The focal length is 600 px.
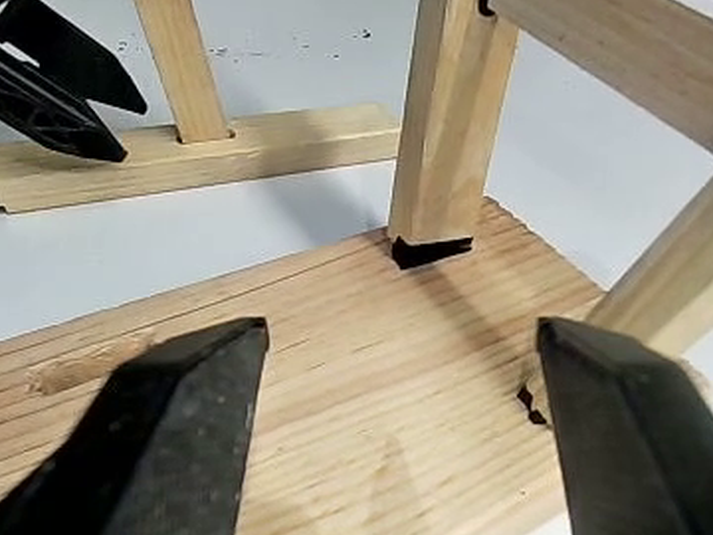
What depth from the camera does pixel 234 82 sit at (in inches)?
16.11

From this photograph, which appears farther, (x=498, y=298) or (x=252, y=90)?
(x=252, y=90)

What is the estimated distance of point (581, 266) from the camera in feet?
0.91

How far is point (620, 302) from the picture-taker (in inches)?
6.15

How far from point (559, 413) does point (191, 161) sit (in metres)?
0.26

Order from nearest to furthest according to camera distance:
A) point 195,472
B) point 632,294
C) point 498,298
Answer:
1. point 195,472
2. point 632,294
3. point 498,298

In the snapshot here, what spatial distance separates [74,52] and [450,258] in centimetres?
21.6

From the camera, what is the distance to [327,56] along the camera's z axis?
1.448 ft

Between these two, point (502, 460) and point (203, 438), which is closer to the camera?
point (203, 438)

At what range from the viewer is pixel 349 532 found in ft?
0.51

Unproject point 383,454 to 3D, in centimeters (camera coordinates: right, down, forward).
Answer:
(0.8, 5.5, 17.3)

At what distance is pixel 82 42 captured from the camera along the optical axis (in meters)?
0.32

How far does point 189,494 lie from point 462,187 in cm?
17.7

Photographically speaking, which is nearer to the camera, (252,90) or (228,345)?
(228,345)

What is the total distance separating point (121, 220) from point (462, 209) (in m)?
0.16

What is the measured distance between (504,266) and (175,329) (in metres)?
0.12

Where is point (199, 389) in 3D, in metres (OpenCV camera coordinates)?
(-0.020, 0.016, 0.079)

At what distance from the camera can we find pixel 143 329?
0.21 meters

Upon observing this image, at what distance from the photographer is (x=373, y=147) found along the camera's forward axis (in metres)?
0.34

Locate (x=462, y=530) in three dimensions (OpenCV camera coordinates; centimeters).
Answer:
(2.8, 7.0, 15.5)

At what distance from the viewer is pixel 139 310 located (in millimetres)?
220

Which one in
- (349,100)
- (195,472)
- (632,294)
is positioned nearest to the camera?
(195,472)

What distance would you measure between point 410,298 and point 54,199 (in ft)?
0.61
